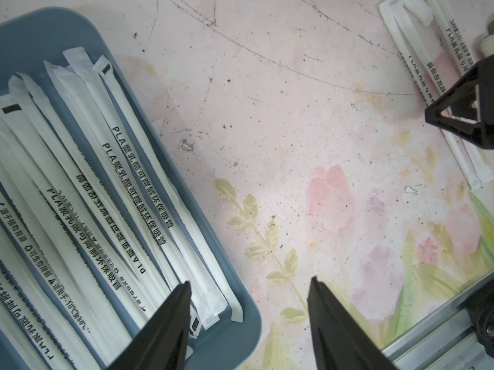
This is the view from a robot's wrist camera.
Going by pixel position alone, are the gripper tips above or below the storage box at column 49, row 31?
below
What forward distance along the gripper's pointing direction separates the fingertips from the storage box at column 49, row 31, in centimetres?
11
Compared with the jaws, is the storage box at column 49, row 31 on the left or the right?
left
